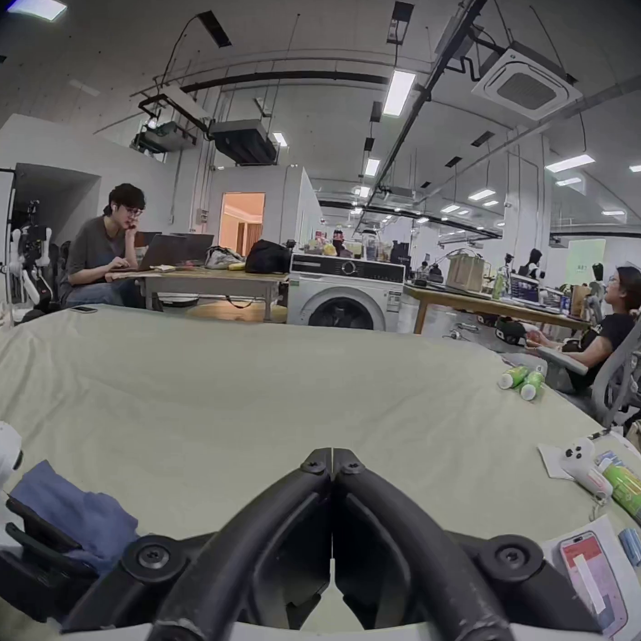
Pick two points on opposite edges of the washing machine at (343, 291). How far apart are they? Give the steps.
True span ≈ 57.9 cm
Edges: (289, 288), (401, 296)
Span in the image = sqrt((401 - 289)^2 + (296 - 288)^2) = 112 px
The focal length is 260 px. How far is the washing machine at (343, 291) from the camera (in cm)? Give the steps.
Distance from the camera = focal length * true span / span in the image = 260 * 57.9 / 112 = 134.4 cm
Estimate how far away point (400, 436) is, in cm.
37.8
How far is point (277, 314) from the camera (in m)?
1.45
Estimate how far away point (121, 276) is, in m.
1.04
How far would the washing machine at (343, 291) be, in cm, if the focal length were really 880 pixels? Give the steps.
Distance from the camera = focal length * true span / span in the image = 880 * 57.9 / 112 = 454.9 cm
